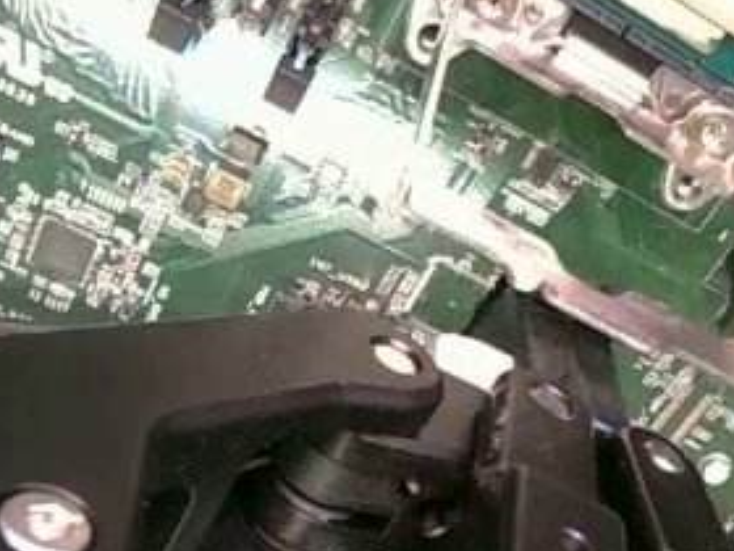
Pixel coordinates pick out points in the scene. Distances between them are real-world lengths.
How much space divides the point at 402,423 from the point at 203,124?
0.344ft

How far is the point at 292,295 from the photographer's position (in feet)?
0.712

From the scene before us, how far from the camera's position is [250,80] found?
0.196 meters

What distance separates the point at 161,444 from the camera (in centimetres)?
8.6

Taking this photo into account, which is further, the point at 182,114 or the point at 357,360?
the point at 182,114

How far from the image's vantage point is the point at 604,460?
129mm

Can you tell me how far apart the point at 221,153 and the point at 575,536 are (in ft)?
0.426

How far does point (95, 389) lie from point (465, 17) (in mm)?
118

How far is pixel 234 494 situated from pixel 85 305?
0.404 ft

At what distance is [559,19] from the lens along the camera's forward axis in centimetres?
18.1

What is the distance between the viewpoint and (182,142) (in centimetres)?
20.4

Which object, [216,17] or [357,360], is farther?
[216,17]

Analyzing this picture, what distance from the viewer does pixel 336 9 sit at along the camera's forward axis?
187mm

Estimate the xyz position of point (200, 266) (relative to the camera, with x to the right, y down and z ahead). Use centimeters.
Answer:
(-3.3, -0.1, 21.6)

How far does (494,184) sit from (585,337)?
0.056 metres

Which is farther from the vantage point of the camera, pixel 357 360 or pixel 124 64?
pixel 124 64

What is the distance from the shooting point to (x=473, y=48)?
190 millimetres

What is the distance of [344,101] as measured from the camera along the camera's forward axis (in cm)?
19.7

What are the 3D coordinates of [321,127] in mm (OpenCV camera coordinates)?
(-8, -27, 200)

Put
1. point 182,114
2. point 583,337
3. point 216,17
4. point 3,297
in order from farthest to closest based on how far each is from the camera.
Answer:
1. point 3,297
2. point 182,114
3. point 216,17
4. point 583,337

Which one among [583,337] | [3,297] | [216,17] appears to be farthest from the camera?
[3,297]

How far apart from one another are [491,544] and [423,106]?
0.120 m

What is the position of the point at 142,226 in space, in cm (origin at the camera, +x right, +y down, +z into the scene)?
(-4.4, -0.9, 21.3)
